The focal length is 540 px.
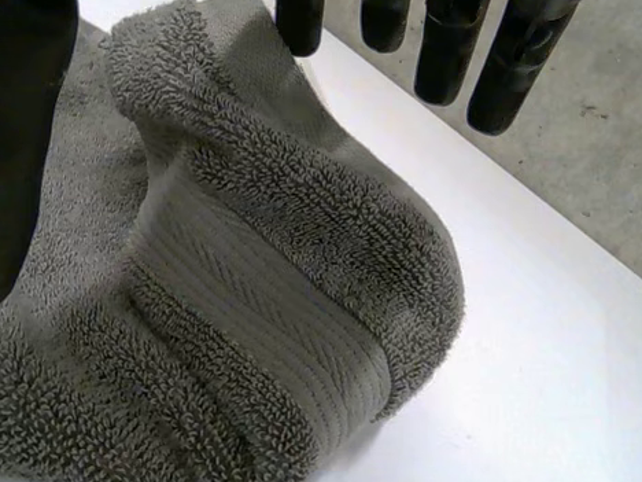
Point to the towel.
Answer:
(255, 306)

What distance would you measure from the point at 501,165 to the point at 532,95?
87mm

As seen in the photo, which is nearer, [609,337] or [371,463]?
[371,463]

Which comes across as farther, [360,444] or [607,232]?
[607,232]

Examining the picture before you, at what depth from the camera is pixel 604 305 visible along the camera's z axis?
0.507 m

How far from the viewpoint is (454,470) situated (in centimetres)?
23.8

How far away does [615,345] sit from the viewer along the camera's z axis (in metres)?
0.449

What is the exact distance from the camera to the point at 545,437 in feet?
0.972

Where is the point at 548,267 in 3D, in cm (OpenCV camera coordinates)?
(20.0, 2.3, 49.4)

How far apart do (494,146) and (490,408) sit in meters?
0.452

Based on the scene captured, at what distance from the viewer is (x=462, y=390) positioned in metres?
0.283

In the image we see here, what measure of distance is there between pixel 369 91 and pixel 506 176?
0.635ft

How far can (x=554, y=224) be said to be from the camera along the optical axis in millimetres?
619

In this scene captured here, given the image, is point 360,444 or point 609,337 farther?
point 609,337

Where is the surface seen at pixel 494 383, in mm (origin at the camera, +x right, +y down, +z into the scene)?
(95, 79, 305)

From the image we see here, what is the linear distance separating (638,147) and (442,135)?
0.685ft

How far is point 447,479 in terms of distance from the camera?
9.11 inches

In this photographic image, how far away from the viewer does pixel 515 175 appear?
0.673 metres
